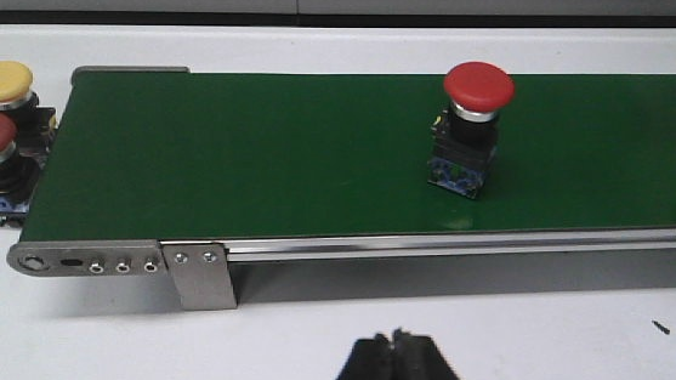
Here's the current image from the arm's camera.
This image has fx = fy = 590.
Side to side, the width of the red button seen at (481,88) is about 3.9 centimeters.
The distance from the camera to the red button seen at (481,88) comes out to 33.4 centimeters.
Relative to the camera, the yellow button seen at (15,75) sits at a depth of 40.4 centimeters.
